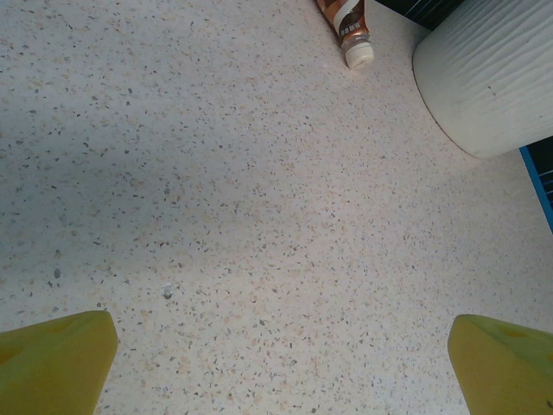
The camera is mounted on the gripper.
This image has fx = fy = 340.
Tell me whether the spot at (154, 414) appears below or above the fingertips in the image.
below
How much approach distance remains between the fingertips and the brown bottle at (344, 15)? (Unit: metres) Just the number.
0.379
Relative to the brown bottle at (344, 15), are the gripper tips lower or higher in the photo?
lower
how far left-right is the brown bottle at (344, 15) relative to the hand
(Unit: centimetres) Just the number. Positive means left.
-7.0
